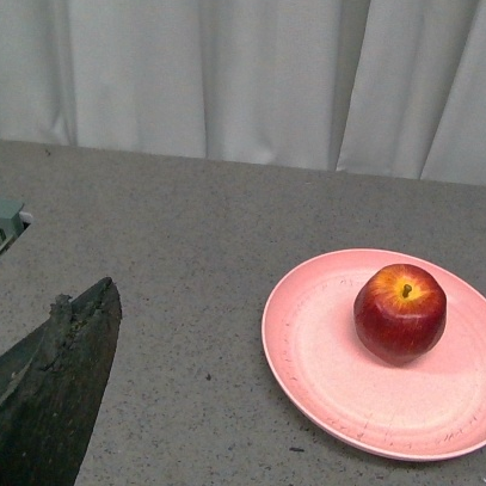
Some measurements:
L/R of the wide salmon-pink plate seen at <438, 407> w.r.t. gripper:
right
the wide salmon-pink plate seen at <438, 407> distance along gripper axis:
18 cm
